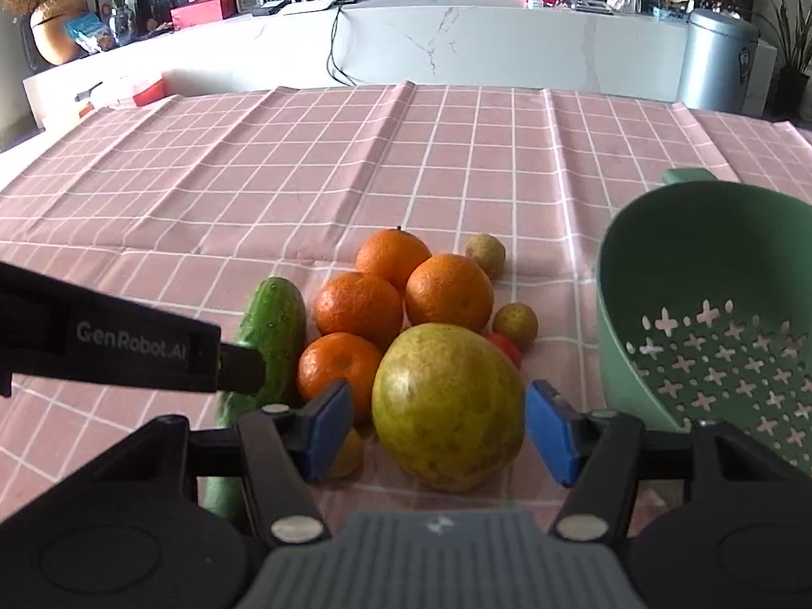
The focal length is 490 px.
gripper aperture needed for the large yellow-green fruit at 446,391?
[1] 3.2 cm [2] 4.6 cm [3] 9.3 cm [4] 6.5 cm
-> 4
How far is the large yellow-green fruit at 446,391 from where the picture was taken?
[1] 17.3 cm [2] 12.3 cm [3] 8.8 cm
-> 1
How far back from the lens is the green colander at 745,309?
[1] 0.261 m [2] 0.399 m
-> 1
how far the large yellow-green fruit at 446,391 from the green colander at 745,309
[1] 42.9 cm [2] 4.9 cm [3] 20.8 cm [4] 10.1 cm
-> 3
